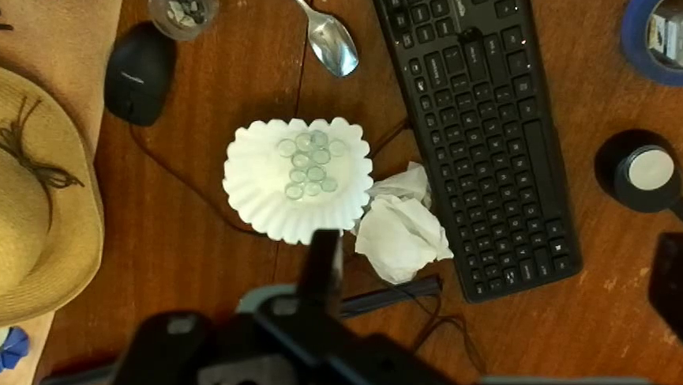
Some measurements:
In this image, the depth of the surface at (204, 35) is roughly 58.6cm.
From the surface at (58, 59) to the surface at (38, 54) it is 2.1cm.
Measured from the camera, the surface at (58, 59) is 61.3cm away.
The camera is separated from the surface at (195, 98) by 61.8cm.
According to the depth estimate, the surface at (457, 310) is 69.8cm from the camera.
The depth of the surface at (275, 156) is 62.7cm.
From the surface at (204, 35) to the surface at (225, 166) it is 13.1cm.
